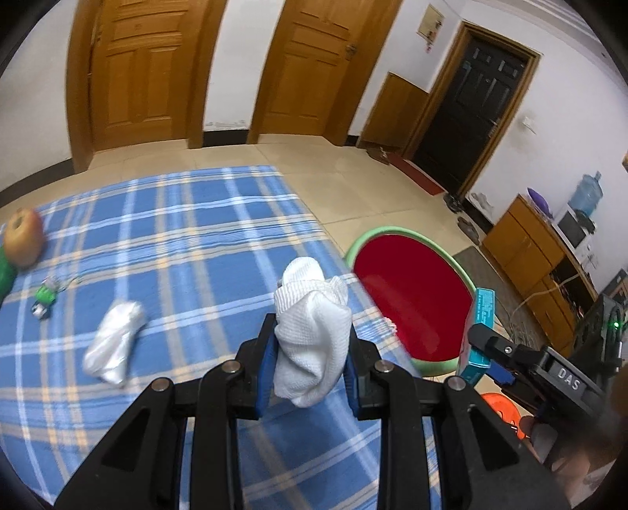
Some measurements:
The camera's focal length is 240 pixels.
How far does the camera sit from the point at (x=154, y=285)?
193 millimetres
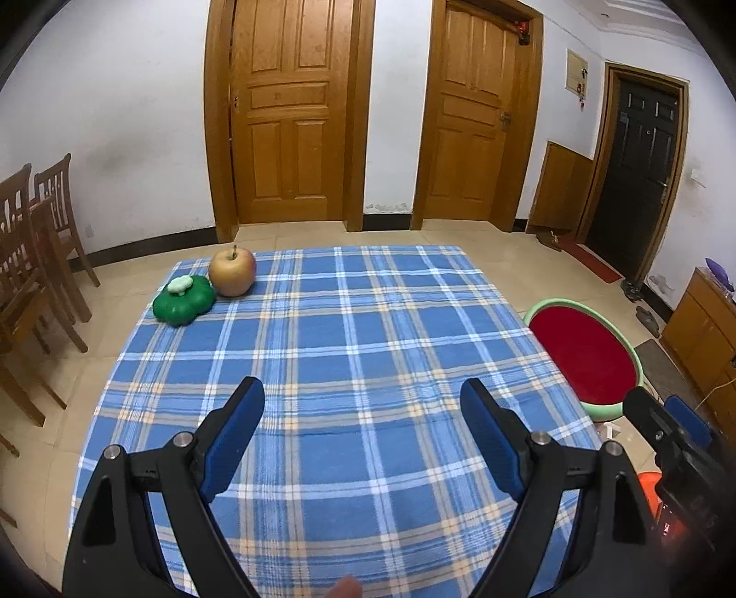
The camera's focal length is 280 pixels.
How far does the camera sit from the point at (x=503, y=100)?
1627 millimetres
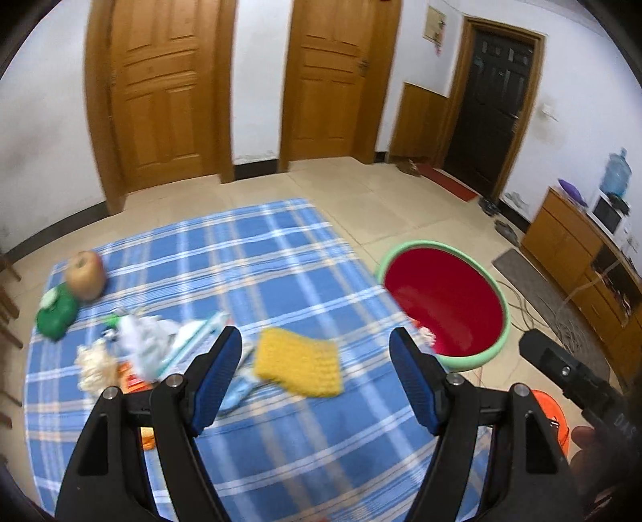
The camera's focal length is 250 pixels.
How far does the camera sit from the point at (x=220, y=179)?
1662 millimetres
